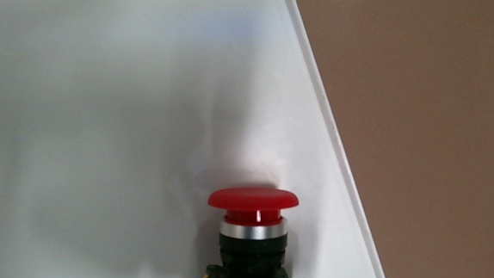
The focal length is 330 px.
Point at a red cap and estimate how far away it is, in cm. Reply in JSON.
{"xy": [251, 206], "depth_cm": 13.7}
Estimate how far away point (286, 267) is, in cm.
16.9
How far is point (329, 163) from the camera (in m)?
0.168
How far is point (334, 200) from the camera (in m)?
0.169
